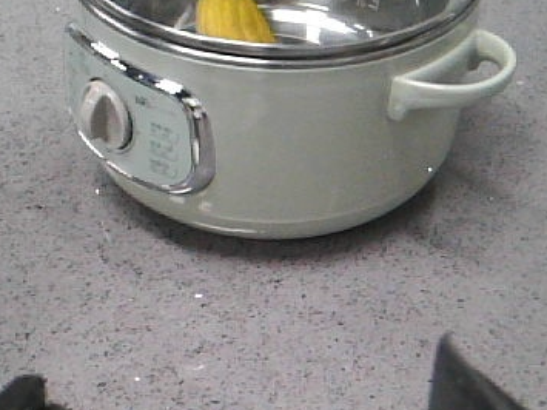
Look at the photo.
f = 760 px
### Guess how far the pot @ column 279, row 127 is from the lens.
I'd estimate 0.379m.

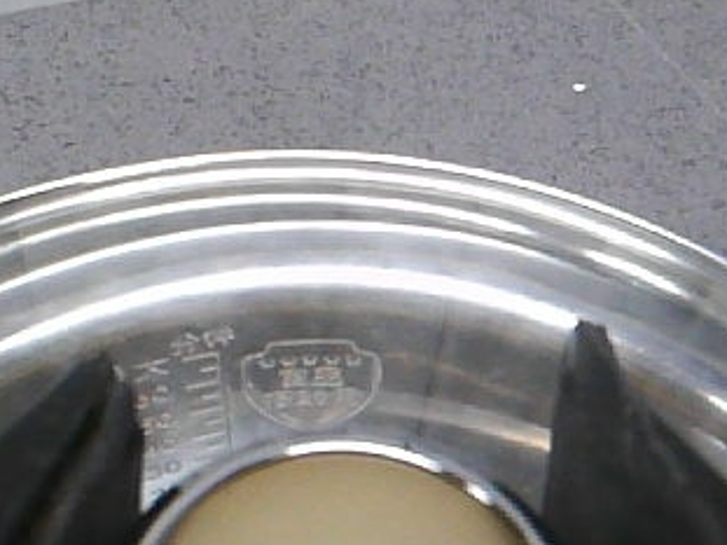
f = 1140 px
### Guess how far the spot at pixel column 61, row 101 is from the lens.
I'd estimate 0.441m.

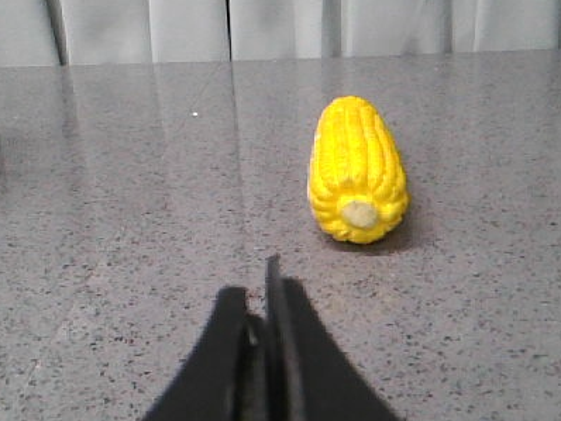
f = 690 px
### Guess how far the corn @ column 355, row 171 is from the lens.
I'd estimate 0.347m.

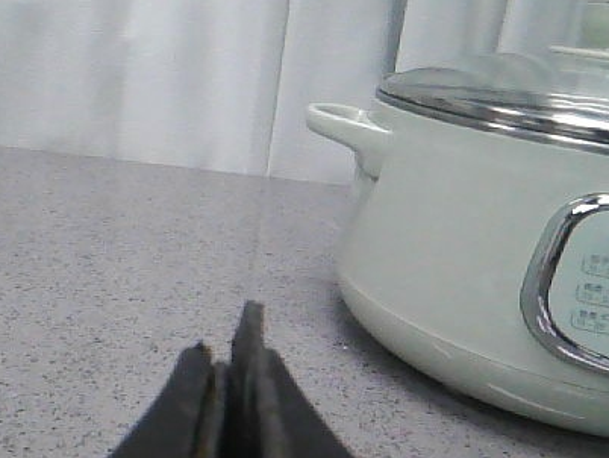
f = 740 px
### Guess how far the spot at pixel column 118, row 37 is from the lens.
I'd estimate 0.730m.

